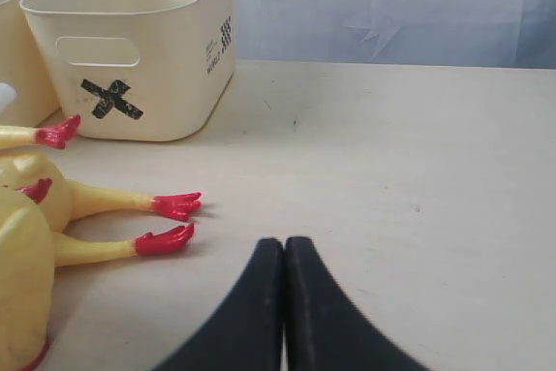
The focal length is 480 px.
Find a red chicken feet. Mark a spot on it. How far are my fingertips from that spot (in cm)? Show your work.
Where the fingertips would meet: pixel (281, 272), depth ≈ 12.0 cm
Red chicken feet: pixel (54, 136), depth ≈ 33.0 cm
Ahead = object depth - fingertip depth = 33.0 - 12.0 = 21.0 cm
Right of the fingertips ≈ -15.7 cm
Down from the fingertips ≈ -3.8 cm
Total distance = √(ahead² + right² + down²) = √(21.0² + (-15.7)² + (-3.8)²) = 26.5 cm
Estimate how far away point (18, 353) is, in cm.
27.3
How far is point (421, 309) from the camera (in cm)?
32.5
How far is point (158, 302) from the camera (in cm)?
33.6
